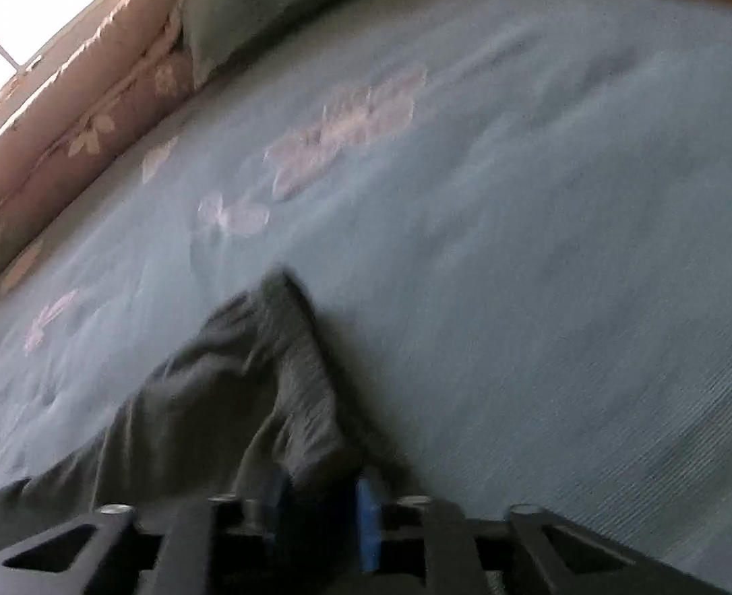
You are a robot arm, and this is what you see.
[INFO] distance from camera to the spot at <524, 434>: 16.3 centimeters
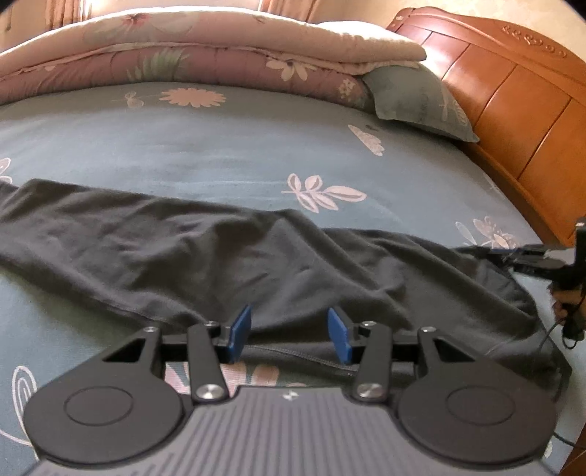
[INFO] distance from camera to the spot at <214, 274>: 22.7 centimeters
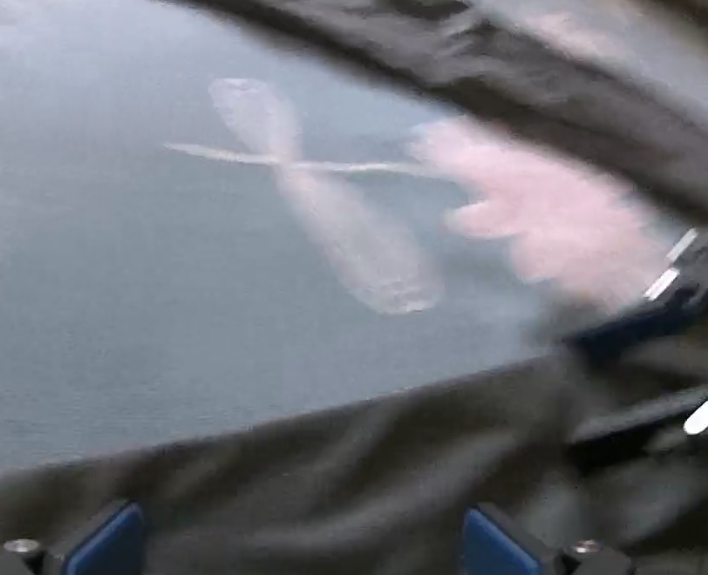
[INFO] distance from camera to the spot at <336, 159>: 27.4 centimeters
